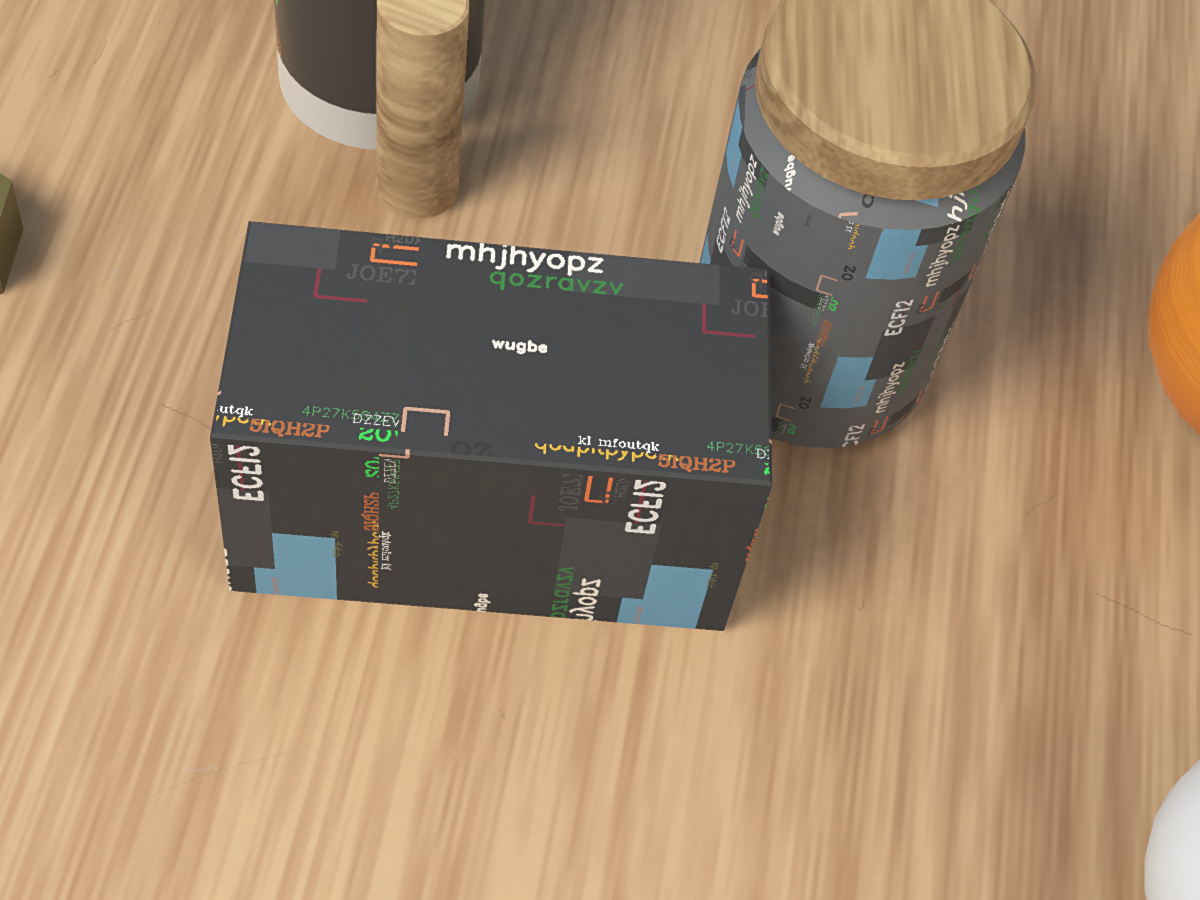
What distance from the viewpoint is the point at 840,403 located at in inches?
19.15

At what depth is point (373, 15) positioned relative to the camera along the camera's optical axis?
0.51 m

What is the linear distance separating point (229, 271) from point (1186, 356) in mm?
253

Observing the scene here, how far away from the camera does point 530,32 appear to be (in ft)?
1.91

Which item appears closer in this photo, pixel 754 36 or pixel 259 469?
pixel 259 469

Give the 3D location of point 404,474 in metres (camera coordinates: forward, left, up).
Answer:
(0.421, 0.043, -0.005)

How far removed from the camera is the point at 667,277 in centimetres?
44.7

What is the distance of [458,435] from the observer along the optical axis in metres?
0.42

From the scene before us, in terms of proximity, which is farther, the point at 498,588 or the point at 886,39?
the point at 498,588

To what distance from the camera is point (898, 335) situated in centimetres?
46.5

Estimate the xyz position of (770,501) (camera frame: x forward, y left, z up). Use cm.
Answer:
(50.0, -4.4, -1.3)

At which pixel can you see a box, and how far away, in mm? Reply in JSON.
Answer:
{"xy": [492, 427], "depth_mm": 420}

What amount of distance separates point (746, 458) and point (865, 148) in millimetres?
72

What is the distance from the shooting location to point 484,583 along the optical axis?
1.513ft

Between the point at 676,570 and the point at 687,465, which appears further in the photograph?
the point at 676,570

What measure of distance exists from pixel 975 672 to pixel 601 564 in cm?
10.1

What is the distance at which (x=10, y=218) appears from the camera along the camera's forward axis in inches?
20.04

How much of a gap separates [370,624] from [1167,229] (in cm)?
26.5
